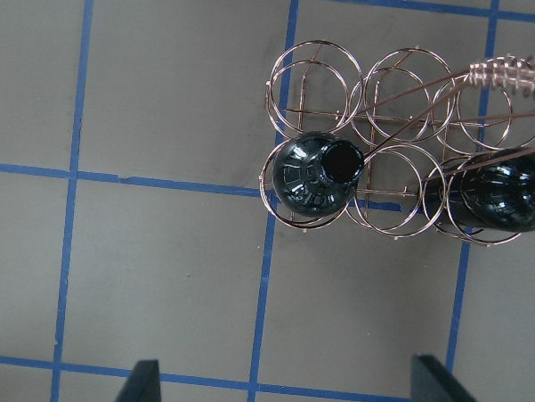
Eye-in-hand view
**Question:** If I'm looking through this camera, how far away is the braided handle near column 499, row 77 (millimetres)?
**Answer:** Approximately 178 millimetres

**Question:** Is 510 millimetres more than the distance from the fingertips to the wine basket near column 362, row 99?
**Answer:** Yes

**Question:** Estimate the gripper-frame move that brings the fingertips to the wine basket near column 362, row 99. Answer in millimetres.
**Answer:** Right by 109 millimetres / up by 157 millimetres / forward by 308 millimetres

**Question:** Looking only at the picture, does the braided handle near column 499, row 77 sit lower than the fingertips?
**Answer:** No

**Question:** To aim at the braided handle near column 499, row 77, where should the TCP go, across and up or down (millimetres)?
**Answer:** Right by 95 millimetres / up by 116 millimetres

